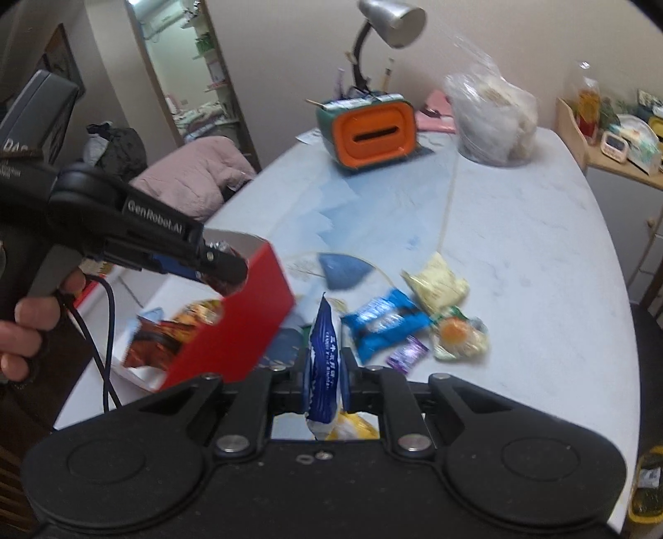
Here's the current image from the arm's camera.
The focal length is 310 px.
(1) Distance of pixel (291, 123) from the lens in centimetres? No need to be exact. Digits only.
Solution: 116
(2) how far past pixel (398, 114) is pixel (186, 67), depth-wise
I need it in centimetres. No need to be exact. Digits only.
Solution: 226
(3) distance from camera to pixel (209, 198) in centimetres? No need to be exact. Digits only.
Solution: 100
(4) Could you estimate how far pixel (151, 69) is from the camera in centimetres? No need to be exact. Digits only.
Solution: 151
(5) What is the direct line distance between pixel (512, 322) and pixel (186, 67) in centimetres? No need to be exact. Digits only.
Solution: 413
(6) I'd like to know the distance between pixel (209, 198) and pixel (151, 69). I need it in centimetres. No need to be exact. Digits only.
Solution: 154
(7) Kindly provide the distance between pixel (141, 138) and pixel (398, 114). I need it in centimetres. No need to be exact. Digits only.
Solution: 190
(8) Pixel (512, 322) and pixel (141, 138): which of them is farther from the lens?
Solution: pixel (141, 138)
